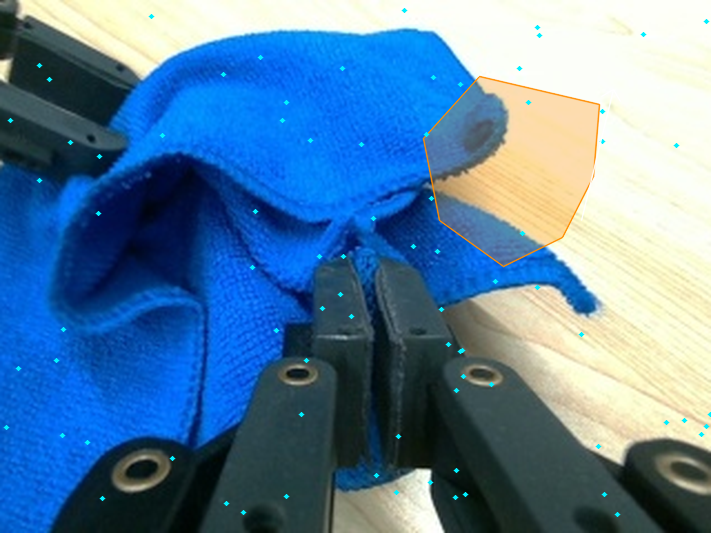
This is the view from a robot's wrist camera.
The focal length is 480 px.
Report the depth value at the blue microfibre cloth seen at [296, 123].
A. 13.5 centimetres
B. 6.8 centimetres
A.
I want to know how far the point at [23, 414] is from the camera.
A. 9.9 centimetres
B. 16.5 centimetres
A.
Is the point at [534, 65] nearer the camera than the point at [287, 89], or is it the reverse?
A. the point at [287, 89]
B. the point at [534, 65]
A.
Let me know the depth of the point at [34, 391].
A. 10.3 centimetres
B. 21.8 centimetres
A.
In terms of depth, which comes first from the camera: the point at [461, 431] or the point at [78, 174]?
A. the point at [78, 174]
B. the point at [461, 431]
B.
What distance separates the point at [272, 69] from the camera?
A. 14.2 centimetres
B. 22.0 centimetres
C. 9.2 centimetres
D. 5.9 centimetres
A.
